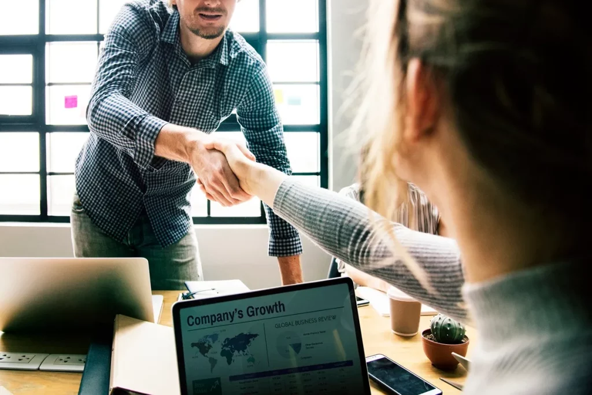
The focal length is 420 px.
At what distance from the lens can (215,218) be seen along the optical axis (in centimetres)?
333

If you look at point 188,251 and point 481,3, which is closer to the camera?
point 481,3

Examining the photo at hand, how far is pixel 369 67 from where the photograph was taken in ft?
1.49

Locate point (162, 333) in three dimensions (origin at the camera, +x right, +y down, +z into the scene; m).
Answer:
(-0.30, 0.31, 0.95)

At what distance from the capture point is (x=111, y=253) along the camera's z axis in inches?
65.6

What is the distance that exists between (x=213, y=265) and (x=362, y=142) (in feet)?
9.00

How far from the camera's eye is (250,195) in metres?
1.12

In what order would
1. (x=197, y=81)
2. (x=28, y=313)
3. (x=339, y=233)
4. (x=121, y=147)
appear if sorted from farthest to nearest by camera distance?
(x=197, y=81)
(x=121, y=147)
(x=28, y=313)
(x=339, y=233)

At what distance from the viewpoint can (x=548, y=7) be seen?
0.31 m

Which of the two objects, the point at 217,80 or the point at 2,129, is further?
the point at 2,129

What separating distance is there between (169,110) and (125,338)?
1.00 meters

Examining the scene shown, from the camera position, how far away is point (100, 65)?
4.55 feet

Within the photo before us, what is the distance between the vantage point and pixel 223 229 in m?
3.09

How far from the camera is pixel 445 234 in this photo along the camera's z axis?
2.01 m

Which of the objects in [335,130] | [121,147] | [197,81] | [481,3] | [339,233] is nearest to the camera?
[481,3]

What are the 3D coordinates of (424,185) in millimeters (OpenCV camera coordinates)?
(131, -12, 435)

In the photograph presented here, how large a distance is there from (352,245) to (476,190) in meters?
0.44

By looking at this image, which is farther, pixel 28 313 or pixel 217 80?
pixel 217 80

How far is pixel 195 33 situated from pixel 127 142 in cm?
56

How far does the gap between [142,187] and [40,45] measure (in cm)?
244

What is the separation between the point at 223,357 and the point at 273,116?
1110 mm

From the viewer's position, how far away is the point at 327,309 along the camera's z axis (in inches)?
29.1

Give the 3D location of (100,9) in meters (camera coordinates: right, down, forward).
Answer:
(-1.53, -1.47, 3.32)
